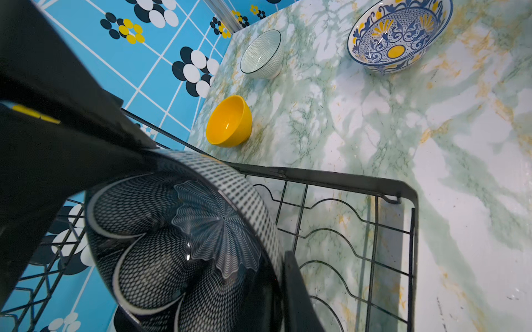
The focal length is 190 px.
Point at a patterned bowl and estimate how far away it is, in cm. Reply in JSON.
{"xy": [266, 50], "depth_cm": 44.8}
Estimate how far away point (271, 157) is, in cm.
35.0
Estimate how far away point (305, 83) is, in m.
0.375
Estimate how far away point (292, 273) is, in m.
0.071
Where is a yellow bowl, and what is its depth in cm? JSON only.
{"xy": [230, 116], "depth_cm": 42.8}
